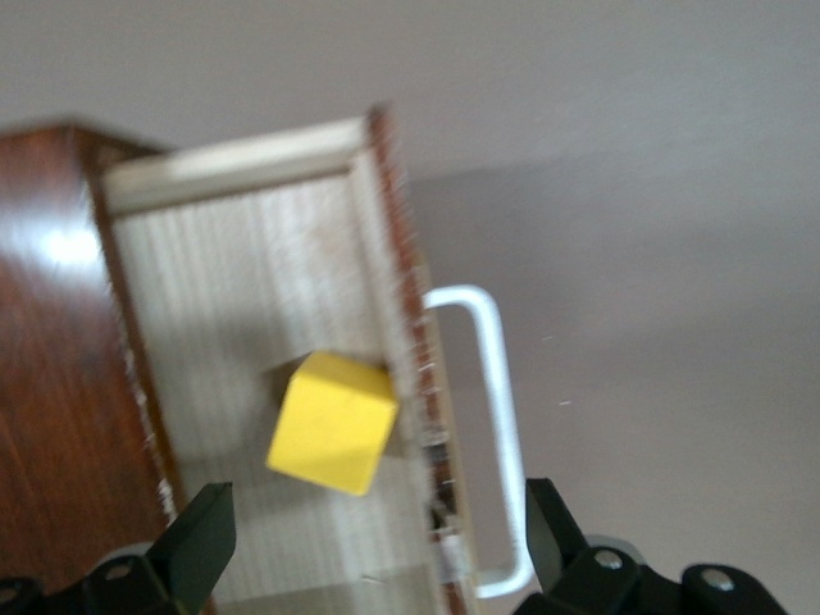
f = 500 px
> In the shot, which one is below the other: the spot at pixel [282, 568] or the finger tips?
The spot at pixel [282, 568].
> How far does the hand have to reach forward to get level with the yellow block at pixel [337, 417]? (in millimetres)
65 mm.
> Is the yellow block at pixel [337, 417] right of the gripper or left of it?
Left.
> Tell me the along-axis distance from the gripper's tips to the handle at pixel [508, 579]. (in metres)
0.088 m.
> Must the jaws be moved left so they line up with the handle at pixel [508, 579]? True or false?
False.
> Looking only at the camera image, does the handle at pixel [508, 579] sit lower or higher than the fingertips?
Lower.
